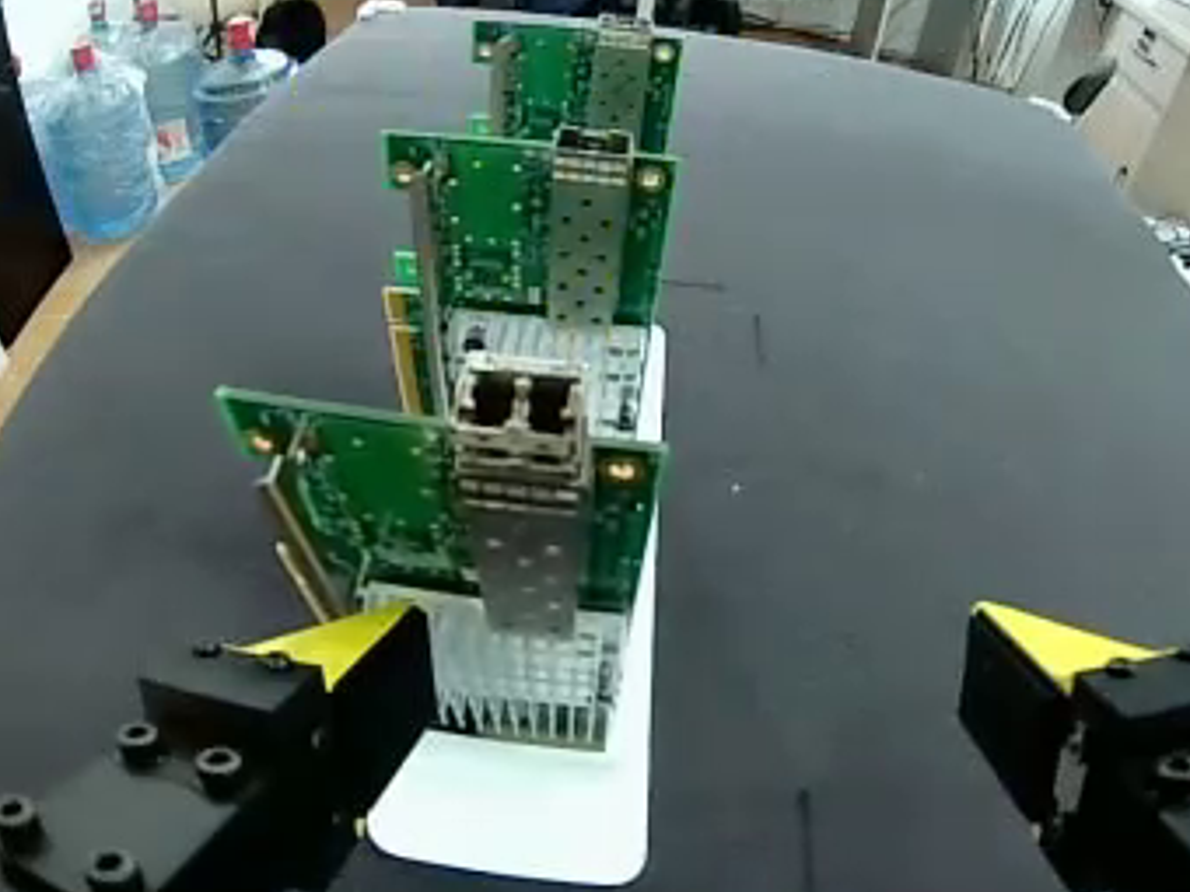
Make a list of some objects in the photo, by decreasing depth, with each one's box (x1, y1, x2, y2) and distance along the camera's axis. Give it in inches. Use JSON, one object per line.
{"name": "green circuit board", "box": [472, 21, 682, 154], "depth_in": 8.3}
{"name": "white plastic tray", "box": [368, 329, 665, 885], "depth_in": 6.9}
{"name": "green circuit board", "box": [385, 126, 676, 329], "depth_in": 6.0}
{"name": "green circuit board", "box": [217, 388, 665, 612], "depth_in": 4.1}

